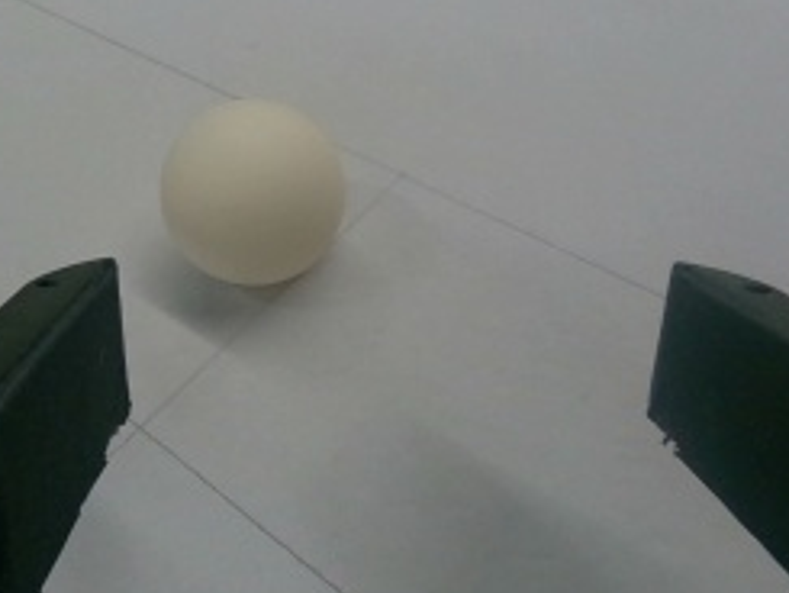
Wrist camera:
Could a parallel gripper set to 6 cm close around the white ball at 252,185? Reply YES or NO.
YES
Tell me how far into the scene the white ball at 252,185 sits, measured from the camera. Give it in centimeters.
14.0 cm
